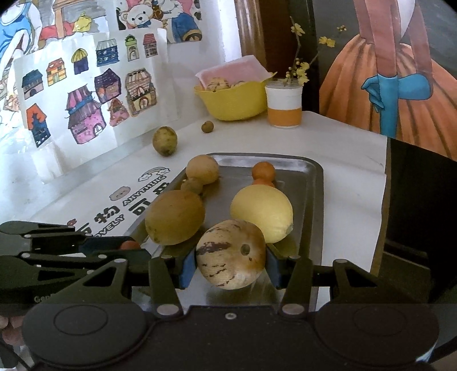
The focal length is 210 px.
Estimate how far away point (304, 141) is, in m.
0.39
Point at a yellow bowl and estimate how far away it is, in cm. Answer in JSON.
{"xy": [242, 102], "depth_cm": 45.2}
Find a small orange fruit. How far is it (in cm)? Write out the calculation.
Position in the image: (264, 170)
Edge pixels: (252, 169), (275, 172)
Size in pixels = sqrt((275 - 252)^2 + (172 - 169)^2) = 23 px
True size ≈ 3.1 cm
Distance = focal length * true size / size in pixels = 210 * 3.1 / 23 = 28.3 cm
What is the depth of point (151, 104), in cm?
43.9
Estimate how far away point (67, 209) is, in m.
0.30
